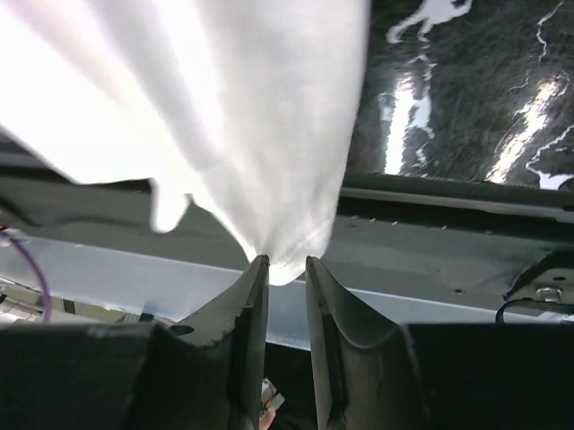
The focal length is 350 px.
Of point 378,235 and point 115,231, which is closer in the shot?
point 378,235

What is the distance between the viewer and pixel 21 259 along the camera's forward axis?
53.3cm

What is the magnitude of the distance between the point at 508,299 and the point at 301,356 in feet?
2.588

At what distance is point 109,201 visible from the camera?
0.259m

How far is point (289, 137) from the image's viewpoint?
15.1 centimetres

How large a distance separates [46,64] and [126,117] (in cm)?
3.7

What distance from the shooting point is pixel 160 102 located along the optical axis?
0.155 metres

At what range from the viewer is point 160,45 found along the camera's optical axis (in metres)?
0.131

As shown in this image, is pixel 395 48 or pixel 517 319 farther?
pixel 517 319

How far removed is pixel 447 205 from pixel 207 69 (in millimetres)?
139

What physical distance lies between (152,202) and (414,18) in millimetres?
201

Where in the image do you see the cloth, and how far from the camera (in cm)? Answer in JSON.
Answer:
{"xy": [225, 107], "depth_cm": 15.0}

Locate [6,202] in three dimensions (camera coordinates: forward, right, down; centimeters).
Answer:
(31.3, -25.6, -1.4)

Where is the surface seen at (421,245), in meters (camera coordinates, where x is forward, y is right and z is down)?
(0.217, 0.081, 0.017)

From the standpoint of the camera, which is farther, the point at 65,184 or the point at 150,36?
the point at 65,184

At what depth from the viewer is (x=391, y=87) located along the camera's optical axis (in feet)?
0.408

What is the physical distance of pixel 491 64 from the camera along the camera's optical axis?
109mm

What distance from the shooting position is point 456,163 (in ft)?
0.495
